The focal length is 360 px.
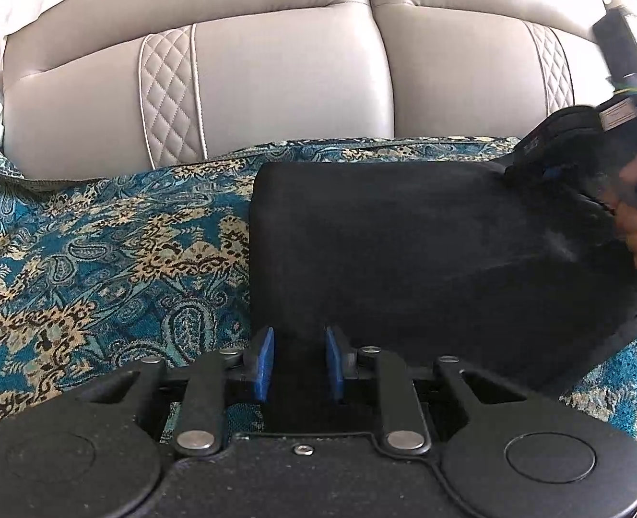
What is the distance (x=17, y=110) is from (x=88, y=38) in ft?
0.592

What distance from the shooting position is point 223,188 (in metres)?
0.380

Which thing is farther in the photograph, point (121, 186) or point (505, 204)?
point (121, 186)

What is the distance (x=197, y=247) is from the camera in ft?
0.898

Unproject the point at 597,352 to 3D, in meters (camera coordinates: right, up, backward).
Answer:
(0.158, -0.053, -0.152)

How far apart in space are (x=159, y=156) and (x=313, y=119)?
0.751 ft

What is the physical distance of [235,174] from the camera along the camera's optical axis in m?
0.434

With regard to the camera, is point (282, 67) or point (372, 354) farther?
point (282, 67)

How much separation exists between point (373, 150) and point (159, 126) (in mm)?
301

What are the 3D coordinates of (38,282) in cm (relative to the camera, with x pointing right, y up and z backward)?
(-25.0, -2.3, -25.1)

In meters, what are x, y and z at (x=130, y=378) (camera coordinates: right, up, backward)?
(-0.049, -0.032, -0.083)

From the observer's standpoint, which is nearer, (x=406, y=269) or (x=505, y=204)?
(x=406, y=269)

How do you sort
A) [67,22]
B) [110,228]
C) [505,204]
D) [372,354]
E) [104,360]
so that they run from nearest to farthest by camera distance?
[372,354] → [104,360] → [505,204] → [110,228] → [67,22]

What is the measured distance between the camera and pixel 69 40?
411mm

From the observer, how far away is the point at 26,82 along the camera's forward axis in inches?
16.41

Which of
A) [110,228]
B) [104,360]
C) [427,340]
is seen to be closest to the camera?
[427,340]

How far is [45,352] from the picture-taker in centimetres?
18.5

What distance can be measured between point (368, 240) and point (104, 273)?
8.32 inches

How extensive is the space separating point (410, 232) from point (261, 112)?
1.110ft

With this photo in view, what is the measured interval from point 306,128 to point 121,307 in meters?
0.368

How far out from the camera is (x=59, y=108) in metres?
0.423

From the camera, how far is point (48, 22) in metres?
0.385

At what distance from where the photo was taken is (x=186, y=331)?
0.660 ft
